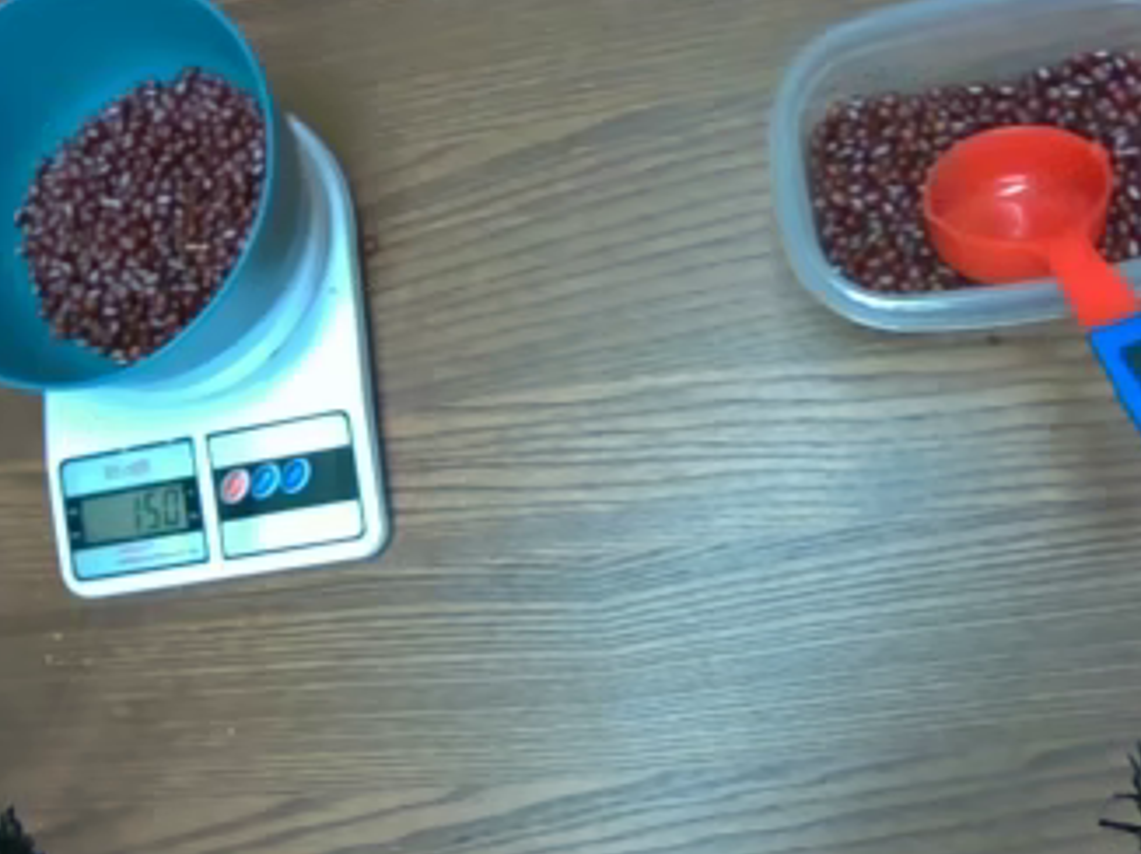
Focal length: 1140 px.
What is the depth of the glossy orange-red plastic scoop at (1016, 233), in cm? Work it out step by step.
True size ≈ 5.5 cm
Edge pixels: (939, 250), (1103, 216)
Size in pixels = sqrt((1103 - 939)^2 + (250 - 216)^2) = 167 px
Distance = focal length * true size / size in pixels = 1140 * 5.5 / 167 = 37.5 cm
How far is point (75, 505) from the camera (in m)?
0.506
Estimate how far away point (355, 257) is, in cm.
49.8
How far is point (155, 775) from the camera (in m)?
0.501
